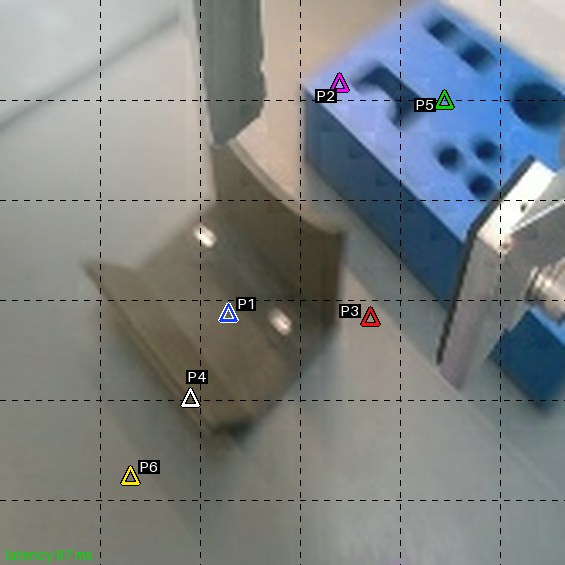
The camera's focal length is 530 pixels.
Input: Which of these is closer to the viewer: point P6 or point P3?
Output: point P6
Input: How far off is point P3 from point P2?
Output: 13.0 centimetres
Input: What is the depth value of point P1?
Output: 34.3 centimetres
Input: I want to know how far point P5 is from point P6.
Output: 27.9 centimetres
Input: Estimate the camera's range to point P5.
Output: 37.2 centimetres
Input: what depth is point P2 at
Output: 38.2 centimetres
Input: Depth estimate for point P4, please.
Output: 28.1 centimetres
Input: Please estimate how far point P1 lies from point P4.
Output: 7.0 centimetres
